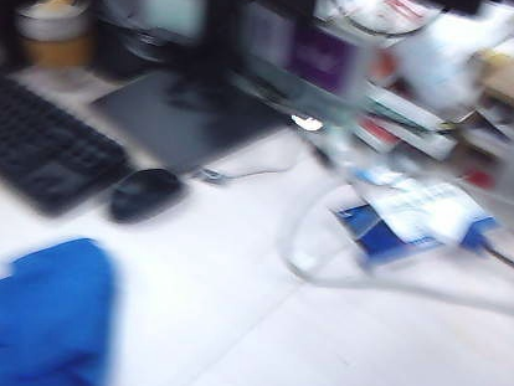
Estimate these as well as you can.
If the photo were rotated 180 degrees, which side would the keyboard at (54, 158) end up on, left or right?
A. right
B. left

A

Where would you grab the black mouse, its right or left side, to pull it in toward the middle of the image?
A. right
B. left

A

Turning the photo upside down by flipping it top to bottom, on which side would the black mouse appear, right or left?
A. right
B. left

B

